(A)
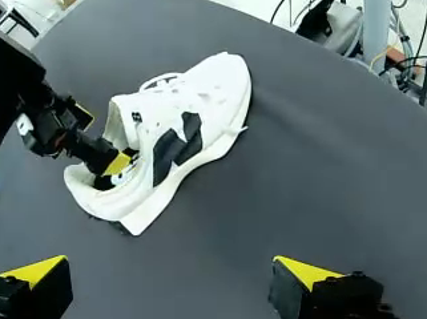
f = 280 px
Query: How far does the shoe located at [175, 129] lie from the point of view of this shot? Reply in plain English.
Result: The shoe located at [175, 129] lies at roughly 0.324 m from the camera.
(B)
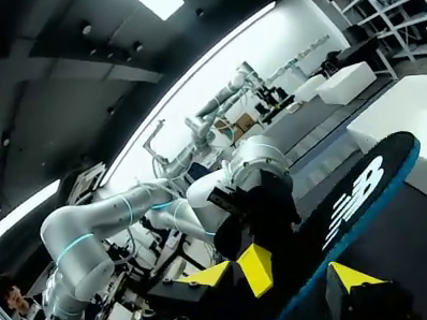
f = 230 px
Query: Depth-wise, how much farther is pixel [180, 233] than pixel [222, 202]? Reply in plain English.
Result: Behind pixel [222, 202], at a greater camera distance, sits pixel [180, 233], by 1.762 m.
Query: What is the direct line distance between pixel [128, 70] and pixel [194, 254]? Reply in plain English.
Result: The Euclidean distance from pixel [128, 70] to pixel [194, 254] measures 3.259 m.
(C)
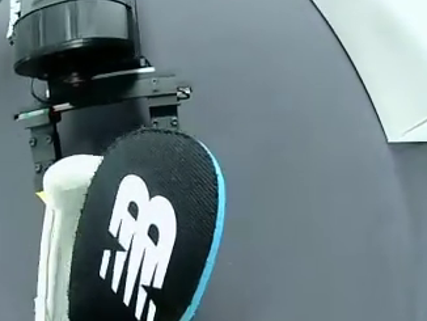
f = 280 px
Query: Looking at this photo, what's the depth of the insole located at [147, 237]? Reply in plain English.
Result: The z-distance from the camera to the insole located at [147, 237] is 0.102 m.
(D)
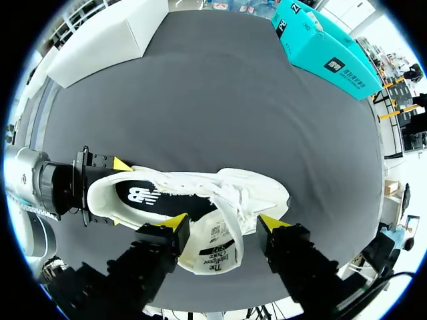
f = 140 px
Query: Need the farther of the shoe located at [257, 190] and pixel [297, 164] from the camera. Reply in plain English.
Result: Between the shoe located at [257, 190] and pixel [297, 164], the greater distance from the camera belongs to pixel [297, 164].
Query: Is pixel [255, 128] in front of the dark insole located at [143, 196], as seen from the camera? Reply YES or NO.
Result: NO.
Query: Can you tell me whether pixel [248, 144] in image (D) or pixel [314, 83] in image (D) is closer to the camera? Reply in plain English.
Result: Between pixel [248, 144] in image (D) and pixel [314, 83] in image (D), the one that comes first in depth is pixel [248, 144] in image (D).
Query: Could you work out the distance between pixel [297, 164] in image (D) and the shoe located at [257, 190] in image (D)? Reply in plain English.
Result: The estimated distance from the shoe located at [257, 190] in image (D) to pixel [297, 164] in image (D) is 0.143 m.
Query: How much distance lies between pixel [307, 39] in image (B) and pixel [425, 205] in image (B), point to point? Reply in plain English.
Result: A straight line from pixel [307, 39] in image (B) to pixel [425, 205] in image (B) would be 4.694 m long.
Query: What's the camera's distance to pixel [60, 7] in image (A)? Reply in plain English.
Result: The picture puts pixel [60, 7] in image (A) at a depth of 2.319 m.
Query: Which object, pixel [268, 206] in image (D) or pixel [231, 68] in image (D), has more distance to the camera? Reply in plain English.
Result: For pixel [268, 206] in image (D) versus pixel [231, 68] in image (D), the deeper object is pixel [231, 68] in image (D).
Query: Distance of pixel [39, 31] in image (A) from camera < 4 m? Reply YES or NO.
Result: YES.
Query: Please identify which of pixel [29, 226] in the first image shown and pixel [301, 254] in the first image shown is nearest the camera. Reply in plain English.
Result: Between pixel [29, 226] in the first image shown and pixel [301, 254] in the first image shown, the one closer to the camera is pixel [301, 254] in the first image shown.
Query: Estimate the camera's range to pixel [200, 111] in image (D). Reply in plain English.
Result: The camera sees pixel [200, 111] in image (D) at a depth of 0.242 m.
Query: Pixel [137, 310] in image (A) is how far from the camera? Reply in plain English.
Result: The camera is separated from pixel [137, 310] in image (A) by 0.305 m.
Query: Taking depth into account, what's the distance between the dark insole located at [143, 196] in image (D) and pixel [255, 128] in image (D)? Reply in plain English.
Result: The 3D distance between the dark insole located at [143, 196] in image (D) and pixel [255, 128] in image (D) comes to 0.225 m.
